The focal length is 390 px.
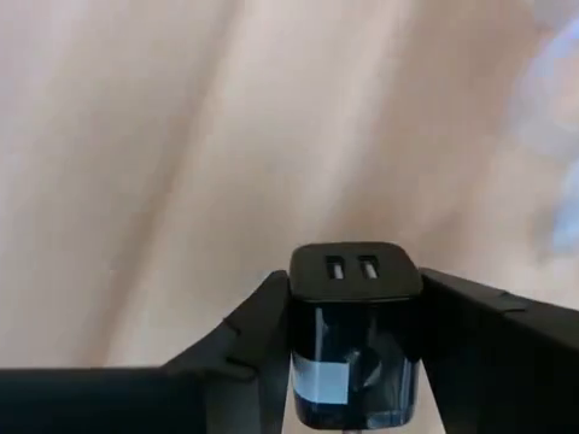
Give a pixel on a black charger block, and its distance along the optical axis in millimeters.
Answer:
[354,326], 84 millimeters

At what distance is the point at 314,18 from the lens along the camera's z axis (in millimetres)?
132

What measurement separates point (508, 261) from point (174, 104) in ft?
0.447

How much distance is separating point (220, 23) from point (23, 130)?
6.9 cm

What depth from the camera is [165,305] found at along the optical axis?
132 mm

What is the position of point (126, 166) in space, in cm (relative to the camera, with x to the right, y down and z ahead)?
(-5.2, -1.6, 12.7)

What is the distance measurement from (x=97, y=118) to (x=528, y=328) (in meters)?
0.127

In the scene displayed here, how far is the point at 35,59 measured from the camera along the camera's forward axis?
0.121 metres

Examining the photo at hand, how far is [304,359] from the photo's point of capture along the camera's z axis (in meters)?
0.086

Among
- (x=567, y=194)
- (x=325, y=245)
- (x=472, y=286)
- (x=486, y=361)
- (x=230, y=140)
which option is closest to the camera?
(x=486, y=361)

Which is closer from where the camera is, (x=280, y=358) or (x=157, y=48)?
(x=280, y=358)

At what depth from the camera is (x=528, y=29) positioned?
143mm

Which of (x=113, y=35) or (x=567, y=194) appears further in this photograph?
(x=567, y=194)

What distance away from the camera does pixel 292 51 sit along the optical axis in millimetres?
132

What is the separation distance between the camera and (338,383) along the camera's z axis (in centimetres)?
8.6

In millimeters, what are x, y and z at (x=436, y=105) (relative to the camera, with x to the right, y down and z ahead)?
(53, -41, 141)

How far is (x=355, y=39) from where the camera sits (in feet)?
0.441

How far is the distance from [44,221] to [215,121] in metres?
0.062
